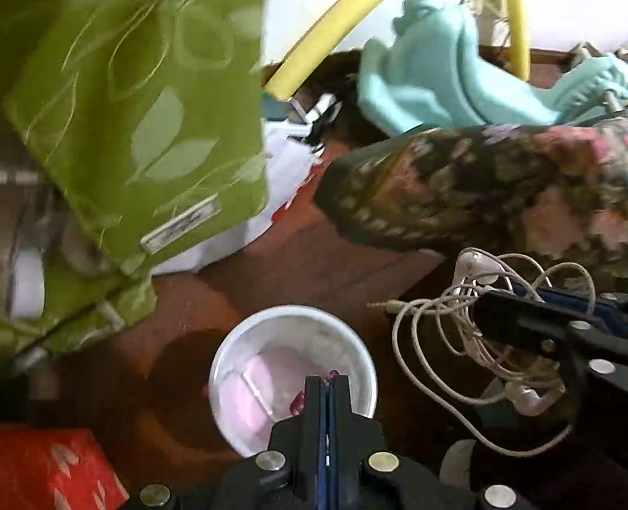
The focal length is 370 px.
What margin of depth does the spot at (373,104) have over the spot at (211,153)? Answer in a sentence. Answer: The depth gap between the spot at (211,153) and the farther spot at (373,104) is 45.8 cm.
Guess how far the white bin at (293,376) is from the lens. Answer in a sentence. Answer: Seen from the camera, the white bin at (293,376) lies at a depth of 53.7 cm.
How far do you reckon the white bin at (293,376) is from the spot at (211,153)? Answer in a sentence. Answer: Measured in 3D, the distance from the white bin at (293,376) to the spot at (211,153) is 41.0 cm.
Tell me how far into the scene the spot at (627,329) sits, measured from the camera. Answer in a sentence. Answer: From the lens, the spot at (627,329) is about 9.5 cm away.
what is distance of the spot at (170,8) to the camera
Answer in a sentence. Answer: The estimated depth of the spot at (170,8) from the camera is 11.3 cm.
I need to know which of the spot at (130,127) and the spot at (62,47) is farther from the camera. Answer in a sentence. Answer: Out of the spot at (130,127) and the spot at (62,47), the one further from the camera is the spot at (130,127).
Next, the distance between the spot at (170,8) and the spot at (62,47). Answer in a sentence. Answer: Measured point to point, the spot at (170,8) and the spot at (62,47) are 4.4 cm apart.
